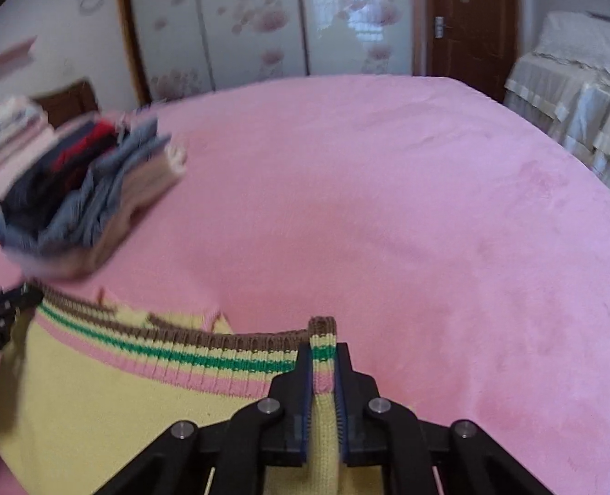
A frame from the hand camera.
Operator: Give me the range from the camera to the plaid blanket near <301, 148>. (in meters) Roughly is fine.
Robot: I can't answer that: there isn't a plaid blanket in the photo.
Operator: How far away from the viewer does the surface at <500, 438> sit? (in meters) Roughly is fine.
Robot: 0.10 meters
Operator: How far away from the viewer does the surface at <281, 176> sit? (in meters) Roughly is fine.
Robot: 0.34 meters
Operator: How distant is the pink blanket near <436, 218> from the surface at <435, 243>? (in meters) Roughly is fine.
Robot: 0.04 meters
